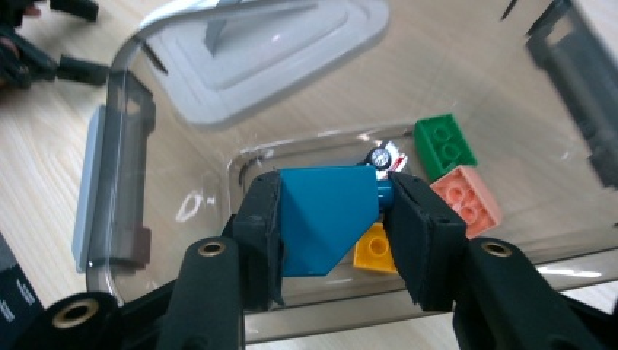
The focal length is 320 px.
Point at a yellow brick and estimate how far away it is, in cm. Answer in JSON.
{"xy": [375, 253], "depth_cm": 21.9}
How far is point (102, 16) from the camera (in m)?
0.361
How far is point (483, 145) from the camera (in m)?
0.273
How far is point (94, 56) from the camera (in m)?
0.339
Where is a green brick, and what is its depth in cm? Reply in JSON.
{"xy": [443, 146], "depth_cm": 24.4}
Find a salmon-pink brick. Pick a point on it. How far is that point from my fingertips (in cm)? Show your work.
Where the fingertips would meet: at (333, 193), depth ~ 11.2 cm
Salmon-pink brick: at (465, 200), depth ~ 22.7 cm
Ahead = object depth - fingertip depth = 22.7 - 11.2 = 11.5 cm
Right of the fingertips ~ 10.4 cm
Down from the fingertips ~ 1.2 cm
Distance = sqrt(ahead**2 + right**2 + down**2) = sqrt(11.5**2 + 10.4**2 + 1.2**2) = 15.6 cm
